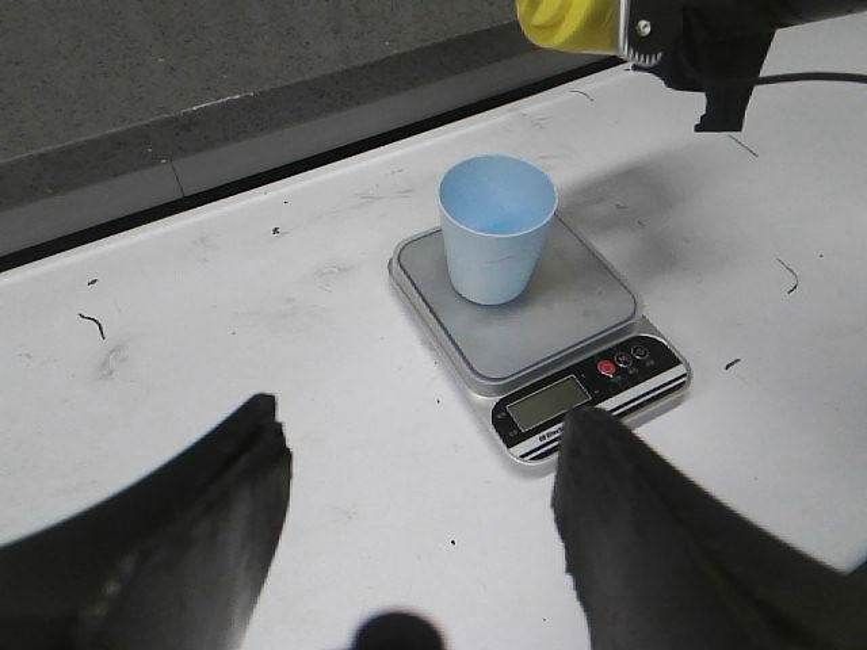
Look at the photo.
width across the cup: 6.5 cm.
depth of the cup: 45.3 cm.
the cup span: 10.0 cm.
